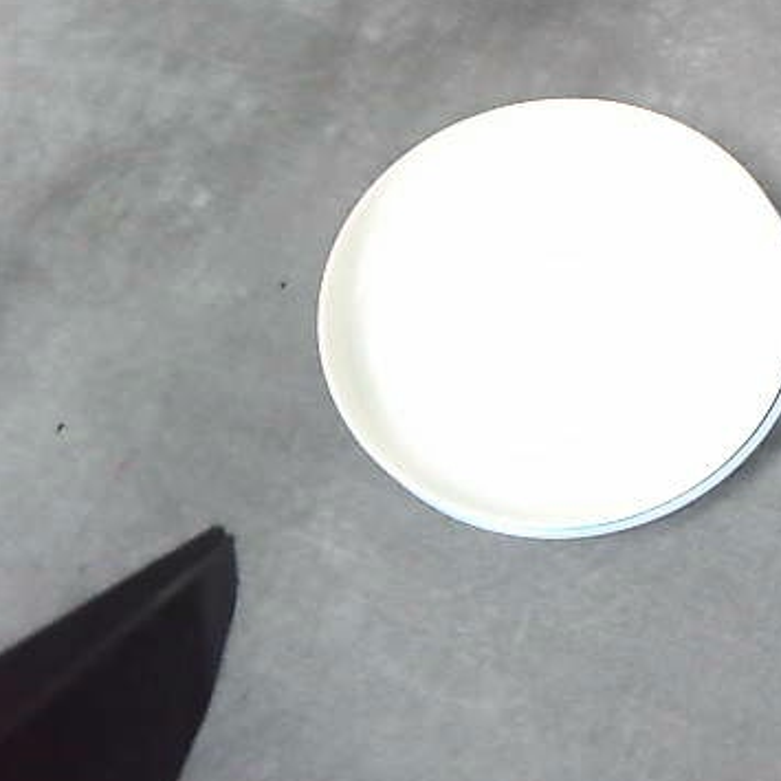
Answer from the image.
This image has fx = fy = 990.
how much distance between gripper fingers and the white plate at (566, 293)
Measure in centimetres. Digits only.
=> 32.9
